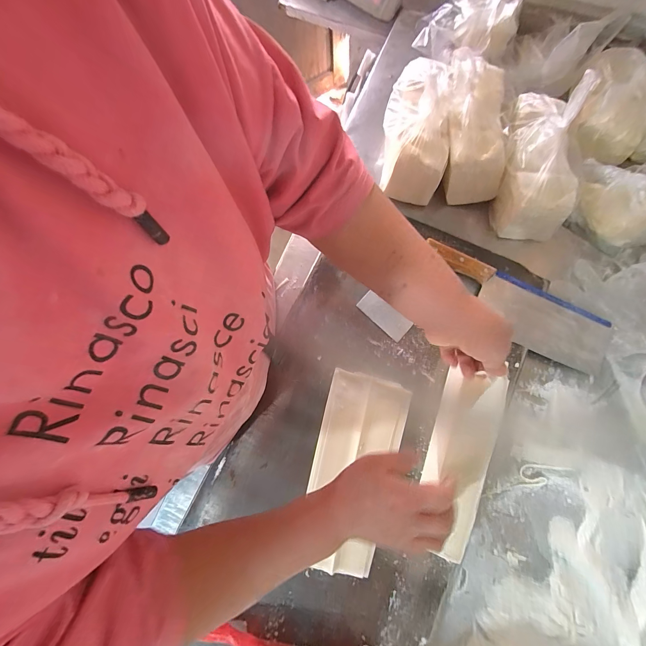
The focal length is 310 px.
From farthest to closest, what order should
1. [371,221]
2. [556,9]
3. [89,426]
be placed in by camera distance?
1. [556,9]
2. [371,221]
3. [89,426]

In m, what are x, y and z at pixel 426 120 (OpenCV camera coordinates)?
(0.158, -0.310, 0.468)

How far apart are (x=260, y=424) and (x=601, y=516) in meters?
0.508

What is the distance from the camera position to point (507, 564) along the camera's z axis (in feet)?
1.421

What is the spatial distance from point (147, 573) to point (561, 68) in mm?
878

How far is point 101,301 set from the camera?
5.72 inches

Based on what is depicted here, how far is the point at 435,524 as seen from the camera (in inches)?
11.85

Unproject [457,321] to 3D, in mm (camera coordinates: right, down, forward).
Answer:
(128, -2, 292)

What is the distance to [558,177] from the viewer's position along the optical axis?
0.455 m

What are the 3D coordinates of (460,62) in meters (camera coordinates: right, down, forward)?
(0.207, -0.393, 0.462)

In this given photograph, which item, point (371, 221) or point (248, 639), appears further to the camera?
point (248, 639)

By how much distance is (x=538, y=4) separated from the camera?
0.549m

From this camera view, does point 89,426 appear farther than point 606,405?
No

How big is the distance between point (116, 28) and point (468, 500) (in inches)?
18.98

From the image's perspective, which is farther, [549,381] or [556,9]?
[556,9]

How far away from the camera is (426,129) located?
476mm

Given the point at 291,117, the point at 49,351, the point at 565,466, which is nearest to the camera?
the point at 49,351

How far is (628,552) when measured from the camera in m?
0.425

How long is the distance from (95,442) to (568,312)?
60.2 centimetres

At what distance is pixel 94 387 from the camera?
6.43 inches

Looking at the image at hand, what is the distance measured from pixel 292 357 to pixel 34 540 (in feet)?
1.141

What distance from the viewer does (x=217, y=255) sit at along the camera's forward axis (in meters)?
0.188

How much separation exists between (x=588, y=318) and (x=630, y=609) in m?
0.396
